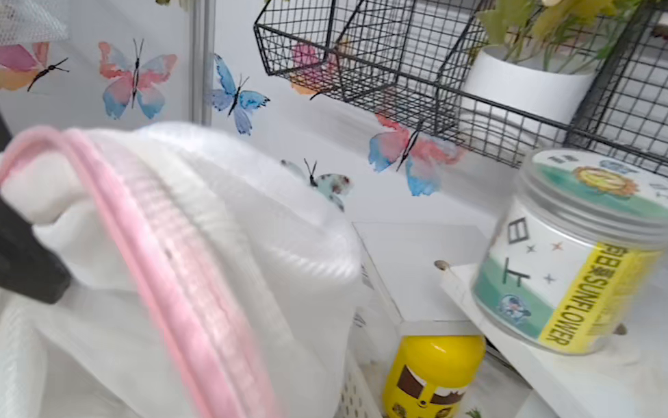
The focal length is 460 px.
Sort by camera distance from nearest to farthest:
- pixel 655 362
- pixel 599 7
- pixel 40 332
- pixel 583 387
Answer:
pixel 40 332 → pixel 583 387 → pixel 655 362 → pixel 599 7

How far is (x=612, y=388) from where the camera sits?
0.895ft

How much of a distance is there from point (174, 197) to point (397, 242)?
41.7 centimetres

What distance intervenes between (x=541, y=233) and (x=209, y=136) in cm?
21.6

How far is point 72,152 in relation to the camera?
0.087 meters

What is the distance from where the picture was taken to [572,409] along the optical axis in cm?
26.1

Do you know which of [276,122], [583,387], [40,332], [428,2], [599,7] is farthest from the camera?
[276,122]

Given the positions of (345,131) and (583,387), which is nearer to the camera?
(583,387)

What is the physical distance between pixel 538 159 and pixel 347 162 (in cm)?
47.0

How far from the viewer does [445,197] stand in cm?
67.5

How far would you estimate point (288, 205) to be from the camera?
0.386 feet

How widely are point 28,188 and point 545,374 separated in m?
0.274

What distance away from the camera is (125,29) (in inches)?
28.62

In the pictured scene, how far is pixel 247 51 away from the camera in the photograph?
796 mm

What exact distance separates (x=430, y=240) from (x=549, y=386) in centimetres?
24.8

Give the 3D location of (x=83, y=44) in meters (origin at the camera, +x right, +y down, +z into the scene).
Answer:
(-0.384, -0.233, 0.678)

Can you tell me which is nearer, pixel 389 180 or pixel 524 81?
pixel 524 81

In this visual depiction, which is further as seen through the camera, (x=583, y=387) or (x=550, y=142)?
(x=550, y=142)

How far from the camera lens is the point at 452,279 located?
13.30 inches

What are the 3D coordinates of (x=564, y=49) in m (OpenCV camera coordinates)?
(0.176, -0.113, 0.425)

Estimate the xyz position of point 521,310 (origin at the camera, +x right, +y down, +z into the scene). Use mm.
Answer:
(107, 58, 290)

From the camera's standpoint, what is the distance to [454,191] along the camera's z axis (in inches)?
26.17
